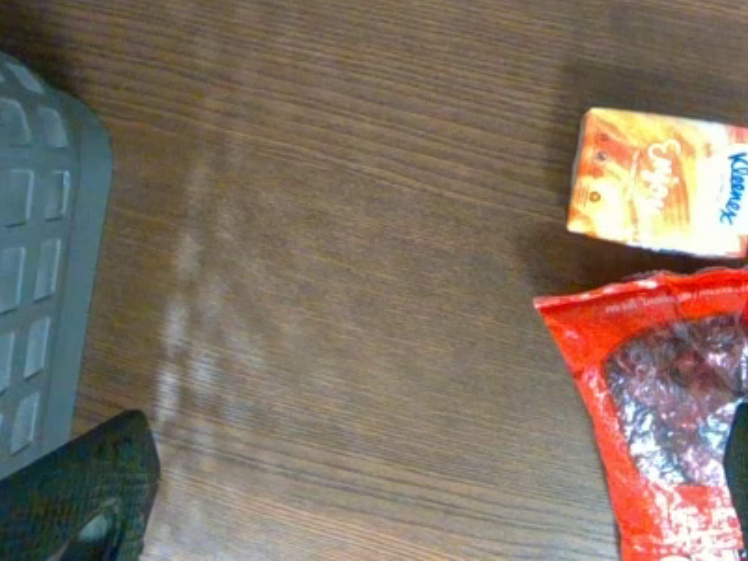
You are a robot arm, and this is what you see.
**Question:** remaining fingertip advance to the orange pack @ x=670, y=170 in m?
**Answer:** 0.164 m

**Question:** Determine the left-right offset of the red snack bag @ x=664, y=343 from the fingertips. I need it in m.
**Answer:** Right: 0.091 m

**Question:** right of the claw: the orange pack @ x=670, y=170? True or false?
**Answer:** True

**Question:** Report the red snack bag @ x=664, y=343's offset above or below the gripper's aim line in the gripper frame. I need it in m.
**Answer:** Down: 0.080 m

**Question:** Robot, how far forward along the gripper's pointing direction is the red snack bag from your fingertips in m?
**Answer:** 0.131 m

